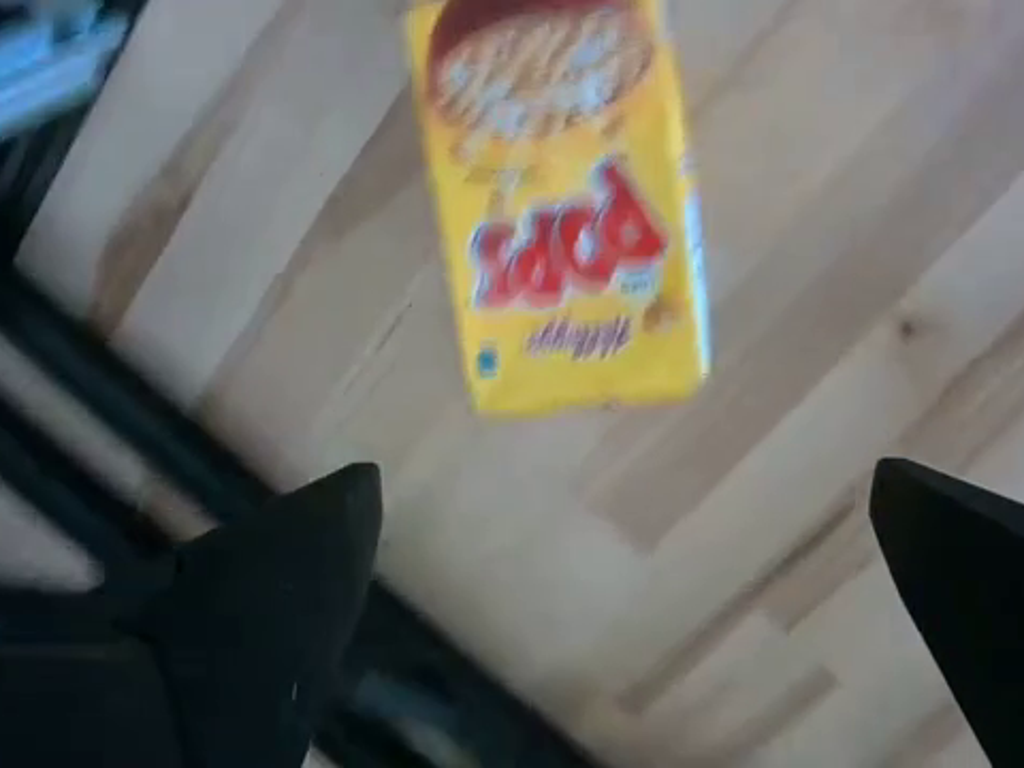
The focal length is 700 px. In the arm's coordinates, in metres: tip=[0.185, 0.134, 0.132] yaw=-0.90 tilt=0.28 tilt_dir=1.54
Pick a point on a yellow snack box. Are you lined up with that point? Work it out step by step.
Yellow snack box: at (566, 203)
Going straight down, the gripper lands at: (688, 383)
Gap right in the picture ~ -0.037 m
Gap up in the picture ~ 0.052 m
Picture right, in the arm's axes = (cos(yaw), sin(yaw)) = (cos(-0.90), sin(-0.90)) = (0.622, -0.783)
Picture up, in the arm's axes = (-sin(yaw), cos(yaw)) = (0.783, 0.622)
Move = gap right * picture right + gap up * picture up = -0.037 * (0.622, -0.783) + 0.052 * (0.783, 0.622) = (0.018, 0.061) m
Target = tip + move = (0.185, 0.134) + (0.018, 0.061) = (0.203, 0.195) m
Distance to move = sqrt(0.018**2 + 0.061**2) = 0.064 m
Lined up (within 0.02 m)? 0.064 >= 0.02, so no
